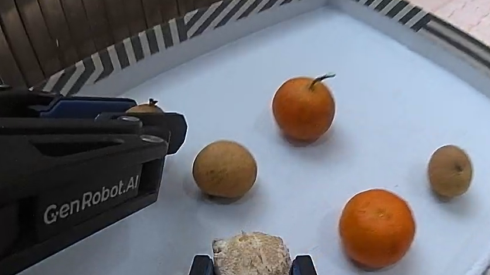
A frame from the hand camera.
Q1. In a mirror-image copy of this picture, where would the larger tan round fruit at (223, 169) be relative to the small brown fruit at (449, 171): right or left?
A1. Right.

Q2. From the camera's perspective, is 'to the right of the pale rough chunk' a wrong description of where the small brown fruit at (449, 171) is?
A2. No.

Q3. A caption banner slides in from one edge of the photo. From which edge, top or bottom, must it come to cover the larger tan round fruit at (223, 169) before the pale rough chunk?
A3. Top.

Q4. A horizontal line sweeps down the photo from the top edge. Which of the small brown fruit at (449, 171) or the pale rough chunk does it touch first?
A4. The small brown fruit.

